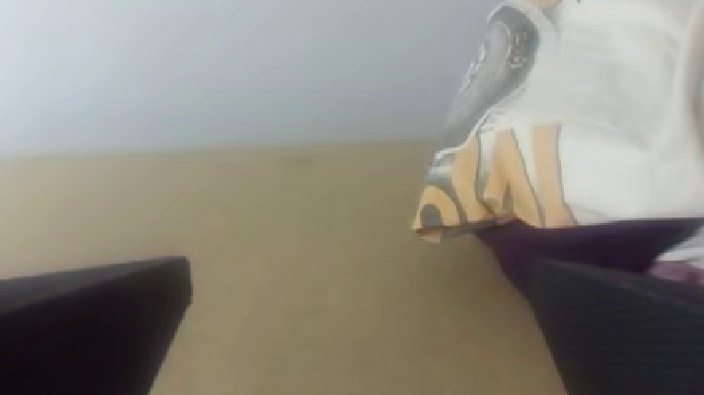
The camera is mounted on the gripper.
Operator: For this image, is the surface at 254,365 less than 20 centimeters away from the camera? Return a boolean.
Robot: False
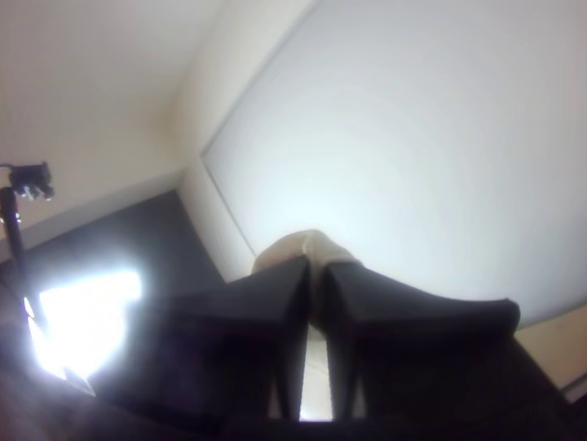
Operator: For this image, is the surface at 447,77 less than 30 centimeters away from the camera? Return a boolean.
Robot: False
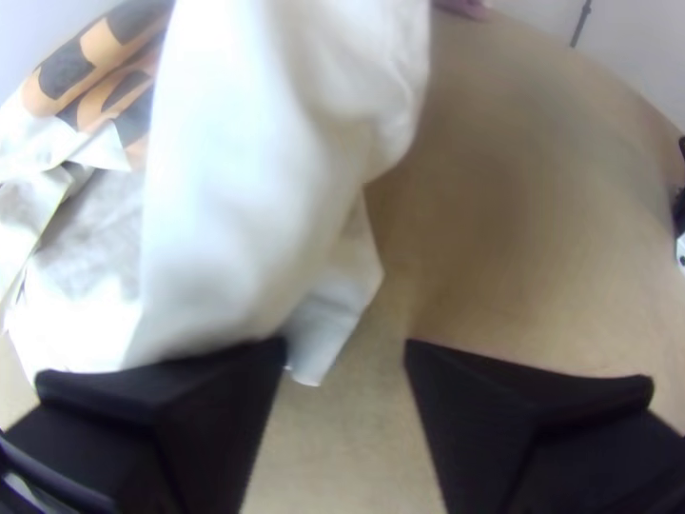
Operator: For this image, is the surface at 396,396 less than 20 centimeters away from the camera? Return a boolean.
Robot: True
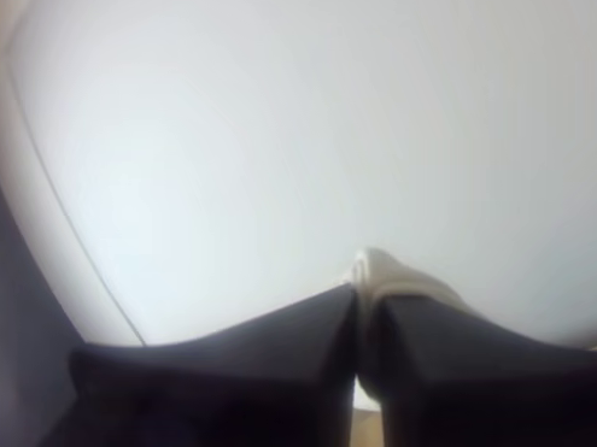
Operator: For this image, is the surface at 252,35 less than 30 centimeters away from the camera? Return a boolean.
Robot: False
